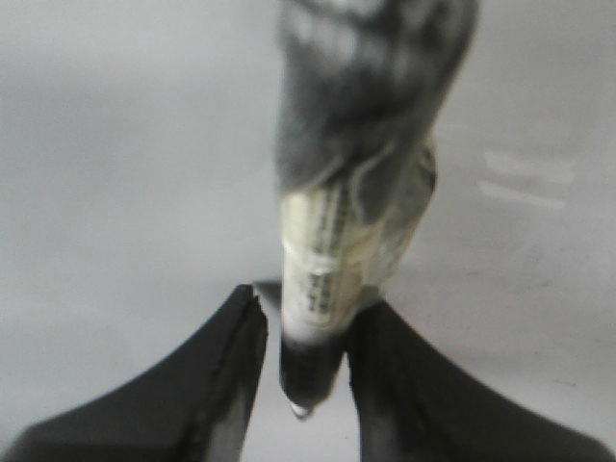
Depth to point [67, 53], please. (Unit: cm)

About 8.3 centimetres.

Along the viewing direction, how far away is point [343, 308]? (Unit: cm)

About 9.4 centimetres.

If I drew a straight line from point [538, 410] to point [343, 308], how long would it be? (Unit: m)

About 0.117 metres.

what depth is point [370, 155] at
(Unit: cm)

About 7.7 centimetres.

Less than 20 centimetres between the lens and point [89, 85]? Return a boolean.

True

